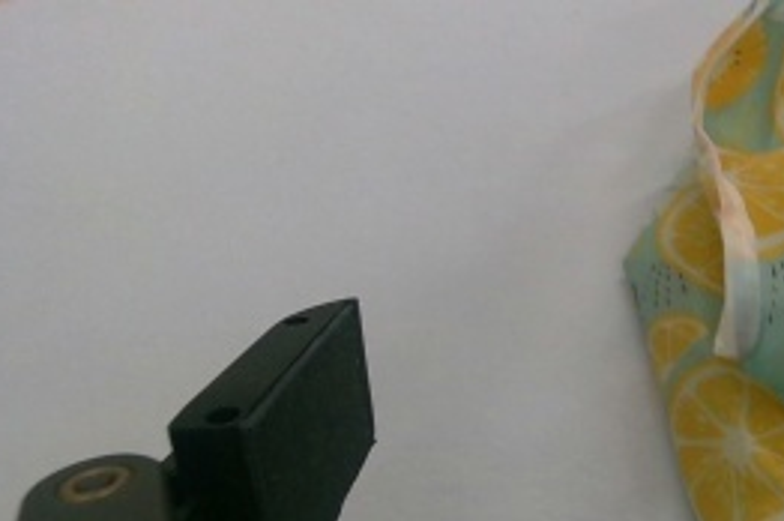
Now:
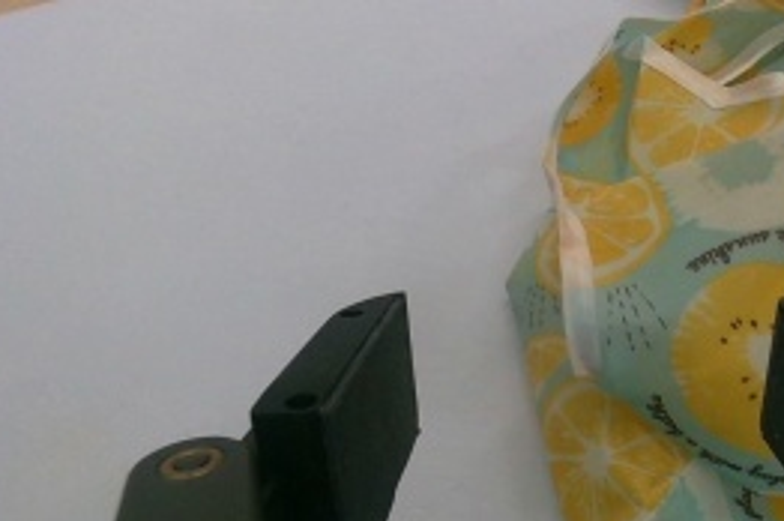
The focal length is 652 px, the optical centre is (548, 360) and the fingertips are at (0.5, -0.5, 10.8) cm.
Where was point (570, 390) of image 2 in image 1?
[704, 372]
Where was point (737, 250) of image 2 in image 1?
out of view
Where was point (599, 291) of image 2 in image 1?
[763, 265]
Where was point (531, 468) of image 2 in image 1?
[654, 453]
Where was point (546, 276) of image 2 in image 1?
[670, 255]
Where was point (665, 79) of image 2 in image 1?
out of view
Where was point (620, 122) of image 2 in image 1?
[765, 89]
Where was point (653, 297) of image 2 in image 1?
out of view
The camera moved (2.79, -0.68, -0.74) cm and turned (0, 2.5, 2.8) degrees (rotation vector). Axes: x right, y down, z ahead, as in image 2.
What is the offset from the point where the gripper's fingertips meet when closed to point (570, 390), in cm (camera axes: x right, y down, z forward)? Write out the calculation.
Same point in image 1: (704, 372)
Lens distortion: small
Without the rotation = (704, 372) rotated by (0, -2.5, -2.8) degrees = (675, 365)
Parallax in x = 675 - 570 = 105 px
Pixels from centre = 675 - 548 = 127 px
Depth = (focal length · move right - pixels from centre · move ahead) / parallax = (652 · 2.79 - 127 · (-0.74)) / 105 = (1819.08 - (-93.98)) / 105 = 1913.06 / 105 = 18.2 cm
Right of the camera = (x - centre x) · depth / focal length = (570 - 548) · 18.2 / 652 = 0.6 cm
Down from the camera = (y - centre y) · depth / focal length = (390 - 360) · 18.2 / 652 = 0.8 cm
From the fingertips = (right, down, depth) - fingertips = (0.6, 0.8, 18.2) - (0.5, -0.5, 10.8) = (0.1, 1.3, 7.4) cm
Between the fingers? no
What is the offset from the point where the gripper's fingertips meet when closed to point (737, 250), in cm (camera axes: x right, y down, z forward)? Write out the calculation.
Same point in image 1: out of view, so can't triangulate
Depth by eye ≈ 15.5 cm
Right of the camera = (x - centre x) · depth / focal length = (737 - 548) · 15.5 / 652 = 4.5 cm
Down from the camera = (y - centre y) · depth / focal length = (250 - 360) · 15.5 / 652 = -2.6 cm
From the fingertips = (right, down, depth) - fingertips = (4.5, -2.6, 15.5) - (0.5, -0.5, 10.8) = (4.0, -2.1, 4.7) cm
Between the fingers? no
